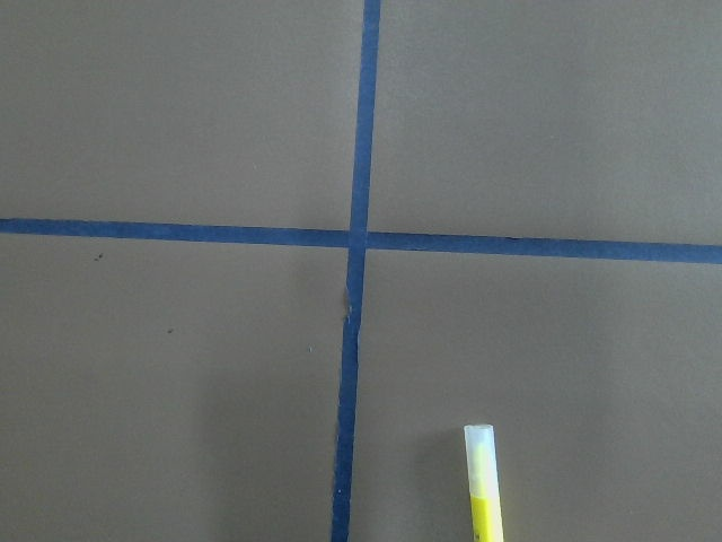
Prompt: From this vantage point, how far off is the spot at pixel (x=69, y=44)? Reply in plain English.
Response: Looks like 33.5 cm.

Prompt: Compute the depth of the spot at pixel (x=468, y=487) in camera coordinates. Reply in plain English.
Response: 28.8 cm or so.

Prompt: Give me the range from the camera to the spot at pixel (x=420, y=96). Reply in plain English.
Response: 31.2 cm.

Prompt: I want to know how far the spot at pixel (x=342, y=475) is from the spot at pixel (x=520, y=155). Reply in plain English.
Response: Roughly 21.0 cm in a straight line.

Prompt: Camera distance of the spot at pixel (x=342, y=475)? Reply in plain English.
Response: Looks like 29.5 cm.

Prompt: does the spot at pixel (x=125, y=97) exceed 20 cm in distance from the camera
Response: Yep.

